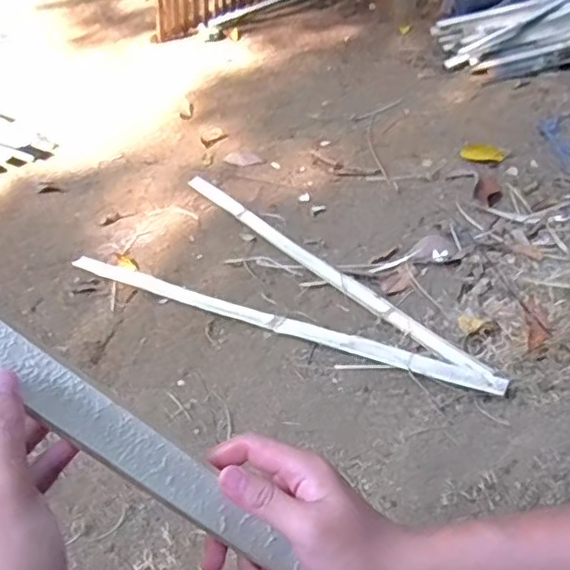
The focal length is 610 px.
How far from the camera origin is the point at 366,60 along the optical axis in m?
2.191

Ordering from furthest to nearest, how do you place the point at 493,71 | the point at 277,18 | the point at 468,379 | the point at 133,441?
the point at 277,18, the point at 493,71, the point at 468,379, the point at 133,441

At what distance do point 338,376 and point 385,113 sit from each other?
1040 mm

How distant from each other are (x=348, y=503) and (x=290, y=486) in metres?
0.039

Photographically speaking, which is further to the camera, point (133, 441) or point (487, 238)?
point (487, 238)

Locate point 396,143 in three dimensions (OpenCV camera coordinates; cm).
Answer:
(29.1, -35.4, 165.2)

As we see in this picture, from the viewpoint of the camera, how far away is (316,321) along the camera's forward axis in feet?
3.687

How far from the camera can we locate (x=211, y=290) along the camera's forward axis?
1224 millimetres

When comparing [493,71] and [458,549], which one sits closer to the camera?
[458,549]

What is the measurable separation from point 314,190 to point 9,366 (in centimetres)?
123.4

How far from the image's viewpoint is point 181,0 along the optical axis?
8.134ft

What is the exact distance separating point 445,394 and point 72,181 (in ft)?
3.830

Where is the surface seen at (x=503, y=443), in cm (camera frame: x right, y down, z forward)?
(31.9, 23.2, 85.7)

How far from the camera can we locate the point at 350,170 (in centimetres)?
155.0

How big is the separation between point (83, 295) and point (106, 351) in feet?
0.620

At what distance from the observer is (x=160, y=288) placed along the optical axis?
1.232 metres

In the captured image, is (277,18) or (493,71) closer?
(493,71)

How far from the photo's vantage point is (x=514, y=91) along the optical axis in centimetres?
180.8

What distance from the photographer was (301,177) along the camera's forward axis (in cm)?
154.6

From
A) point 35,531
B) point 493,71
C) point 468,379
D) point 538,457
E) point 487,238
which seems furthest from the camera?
point 493,71

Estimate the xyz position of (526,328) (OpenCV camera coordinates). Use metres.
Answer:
(0.381, 0.072, 0.954)

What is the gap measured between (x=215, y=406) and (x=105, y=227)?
2.111ft

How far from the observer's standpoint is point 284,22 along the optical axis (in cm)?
271.2
